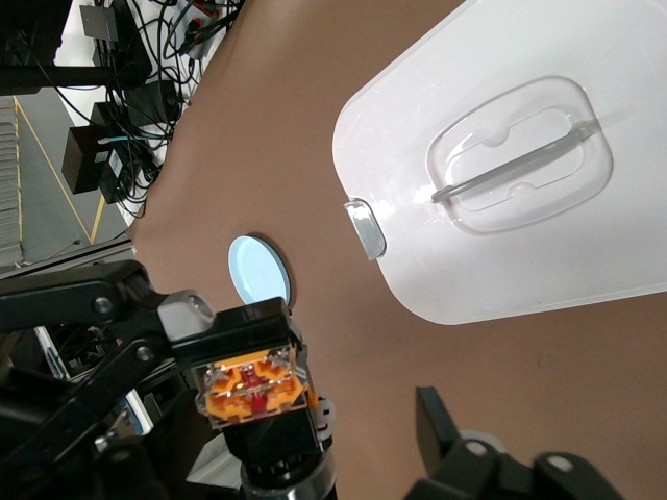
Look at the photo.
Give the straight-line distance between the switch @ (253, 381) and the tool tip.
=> 61 millimeters
